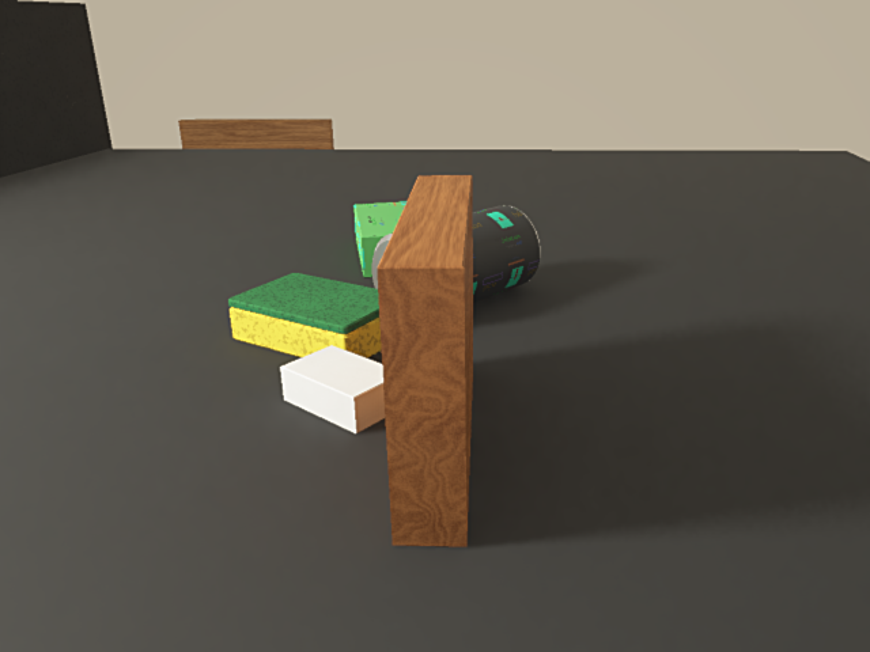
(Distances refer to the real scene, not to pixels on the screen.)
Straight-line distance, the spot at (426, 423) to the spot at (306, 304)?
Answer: 22.5 cm.
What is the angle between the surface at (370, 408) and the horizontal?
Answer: 90 degrees.
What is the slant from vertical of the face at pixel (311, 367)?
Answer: 90 degrees.
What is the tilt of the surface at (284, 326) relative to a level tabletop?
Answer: 87 degrees.
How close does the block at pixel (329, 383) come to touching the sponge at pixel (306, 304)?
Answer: 1.0 cm.
